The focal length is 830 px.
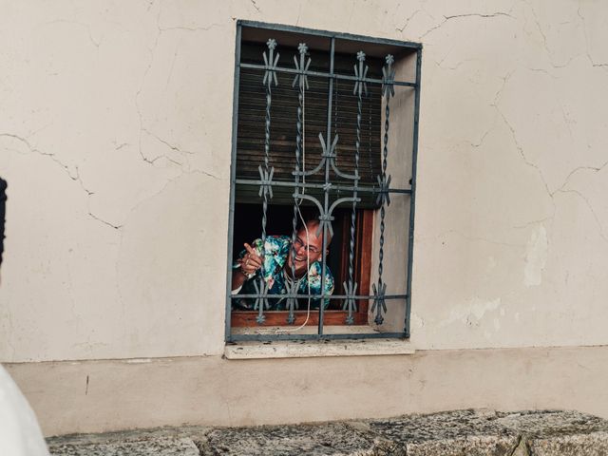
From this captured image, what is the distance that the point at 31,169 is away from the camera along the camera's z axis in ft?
11.5

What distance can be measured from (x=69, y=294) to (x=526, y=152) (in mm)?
2482

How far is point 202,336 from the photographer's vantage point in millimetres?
3828

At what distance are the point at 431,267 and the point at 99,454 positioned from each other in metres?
1.88

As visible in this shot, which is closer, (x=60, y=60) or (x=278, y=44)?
(x=60, y=60)

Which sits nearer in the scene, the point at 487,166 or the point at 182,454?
the point at 182,454

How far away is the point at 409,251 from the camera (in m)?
4.25

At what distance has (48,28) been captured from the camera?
11.4 ft

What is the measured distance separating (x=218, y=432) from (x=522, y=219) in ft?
6.50

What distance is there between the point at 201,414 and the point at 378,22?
2085 millimetres

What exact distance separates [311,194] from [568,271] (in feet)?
5.04

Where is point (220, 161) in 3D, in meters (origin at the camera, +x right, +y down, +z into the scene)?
(-0.38, -0.31, 3.83)

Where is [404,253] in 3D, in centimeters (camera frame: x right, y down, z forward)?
(52, 13, 431)

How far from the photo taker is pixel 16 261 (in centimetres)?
350

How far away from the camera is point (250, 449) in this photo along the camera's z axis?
11.8 feet

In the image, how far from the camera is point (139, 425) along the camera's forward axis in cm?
372

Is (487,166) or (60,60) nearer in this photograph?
(60,60)

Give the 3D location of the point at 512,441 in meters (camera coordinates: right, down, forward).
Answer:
(1.01, 1.03, 4.02)

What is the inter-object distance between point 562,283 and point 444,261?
0.77 meters

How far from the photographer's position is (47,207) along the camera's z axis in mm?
3533

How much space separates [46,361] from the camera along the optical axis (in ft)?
11.6
